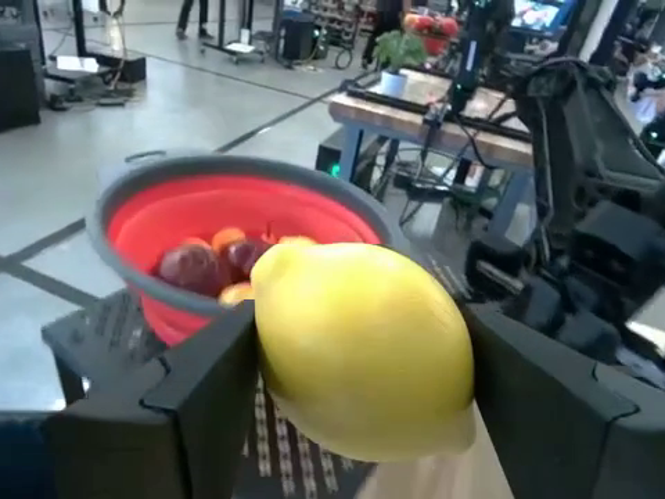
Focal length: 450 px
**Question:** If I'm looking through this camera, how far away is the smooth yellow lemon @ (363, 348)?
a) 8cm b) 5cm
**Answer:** a) 8cm

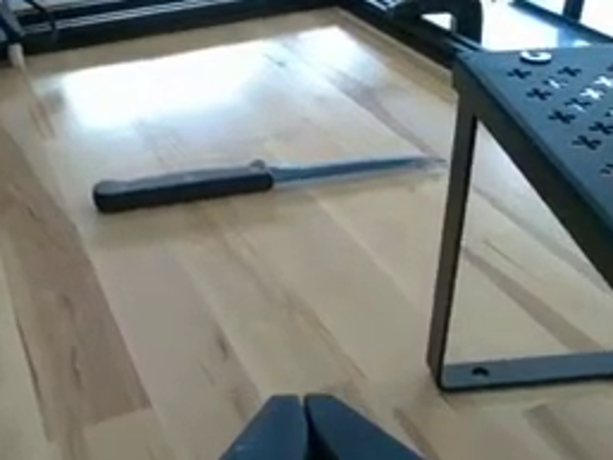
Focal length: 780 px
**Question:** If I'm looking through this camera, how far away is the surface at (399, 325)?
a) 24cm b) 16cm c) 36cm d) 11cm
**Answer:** c) 36cm

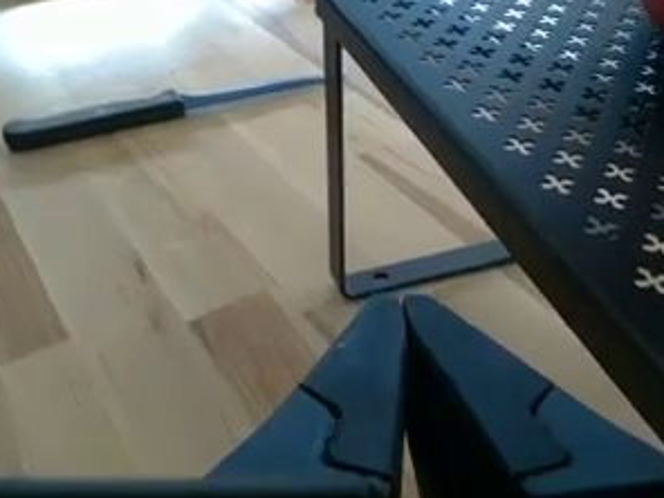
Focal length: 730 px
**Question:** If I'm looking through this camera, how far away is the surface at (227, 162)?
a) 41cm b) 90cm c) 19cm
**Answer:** a) 41cm

